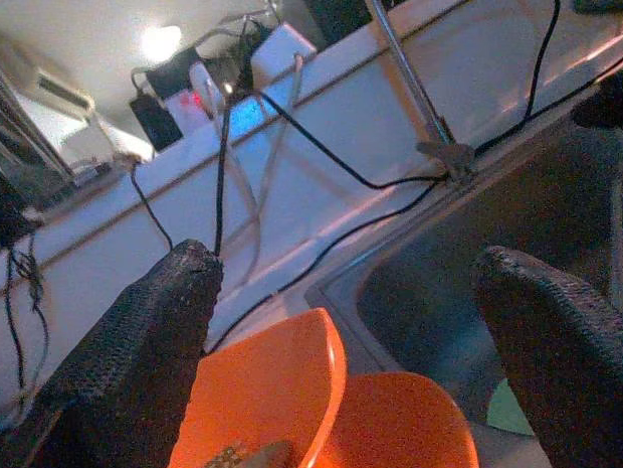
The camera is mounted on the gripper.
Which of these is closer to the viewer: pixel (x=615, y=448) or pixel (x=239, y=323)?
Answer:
pixel (x=615, y=448)
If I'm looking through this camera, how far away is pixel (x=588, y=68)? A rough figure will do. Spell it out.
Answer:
fifty-eight centimetres
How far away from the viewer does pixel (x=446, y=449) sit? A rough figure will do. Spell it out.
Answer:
seventeen centimetres
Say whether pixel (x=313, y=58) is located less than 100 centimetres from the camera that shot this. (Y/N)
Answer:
Y
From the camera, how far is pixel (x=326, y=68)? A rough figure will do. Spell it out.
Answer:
fifty-two centimetres
